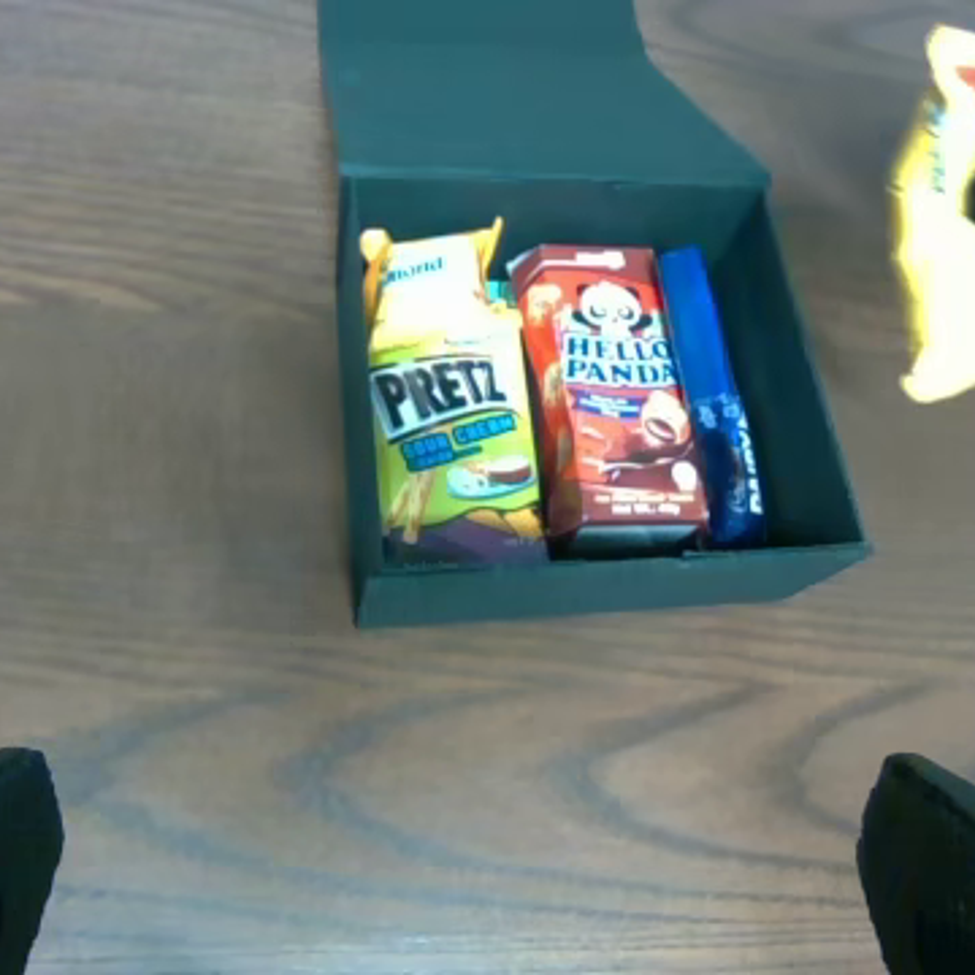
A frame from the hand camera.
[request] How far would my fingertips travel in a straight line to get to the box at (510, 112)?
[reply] 41.5 cm
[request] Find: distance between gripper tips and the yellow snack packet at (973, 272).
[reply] 29.6 cm
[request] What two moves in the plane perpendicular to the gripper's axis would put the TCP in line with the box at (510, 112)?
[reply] 2.8 cm right, 4.8 cm up
